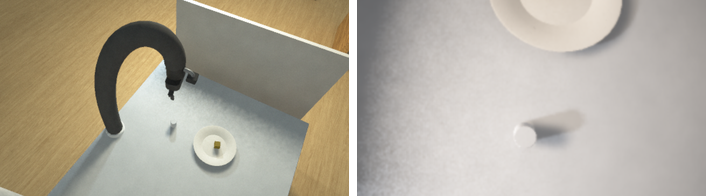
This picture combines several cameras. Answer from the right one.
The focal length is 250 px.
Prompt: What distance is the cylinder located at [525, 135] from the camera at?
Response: Around 32.1cm.

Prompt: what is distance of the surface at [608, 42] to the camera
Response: Around 36.4cm.

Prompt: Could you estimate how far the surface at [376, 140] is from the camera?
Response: Around 34.4cm.

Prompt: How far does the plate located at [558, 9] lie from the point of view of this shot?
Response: Around 35.3cm.

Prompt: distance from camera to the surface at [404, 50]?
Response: Around 34.3cm.

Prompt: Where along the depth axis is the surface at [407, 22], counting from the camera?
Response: Around 34.2cm.

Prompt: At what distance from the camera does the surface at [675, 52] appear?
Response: Around 37.2cm.

